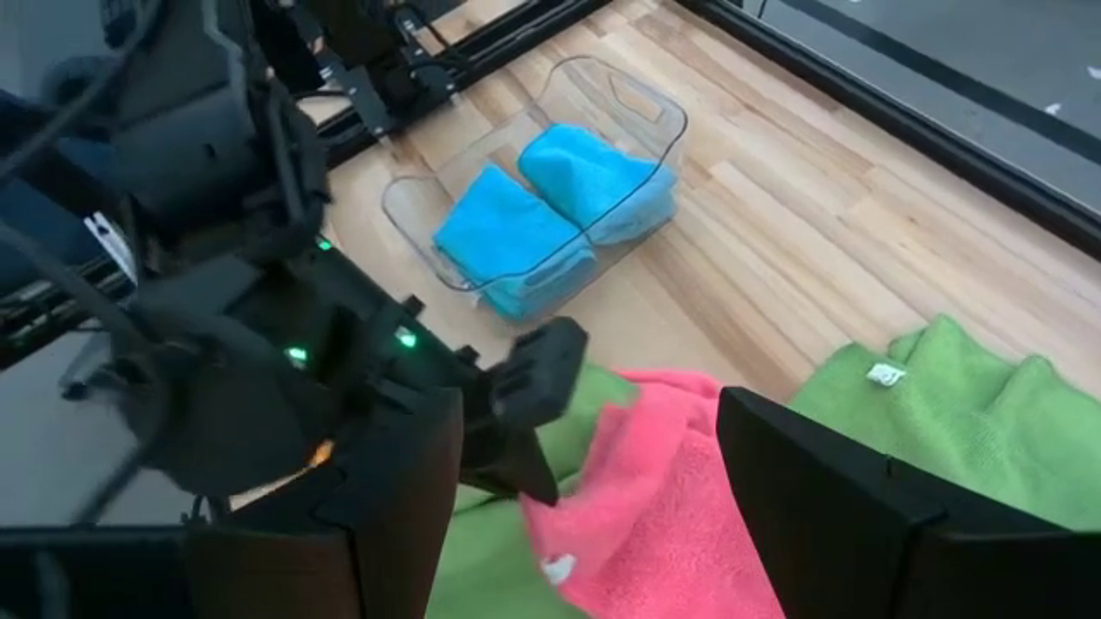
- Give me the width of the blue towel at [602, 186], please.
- The blue towel at [602, 186]: about 8.4 cm.
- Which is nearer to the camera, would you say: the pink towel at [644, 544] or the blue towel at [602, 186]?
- The pink towel, it seems.
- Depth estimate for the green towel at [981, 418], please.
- Somewhere near 37.8 cm.
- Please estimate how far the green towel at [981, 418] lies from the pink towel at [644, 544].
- 24.6 cm
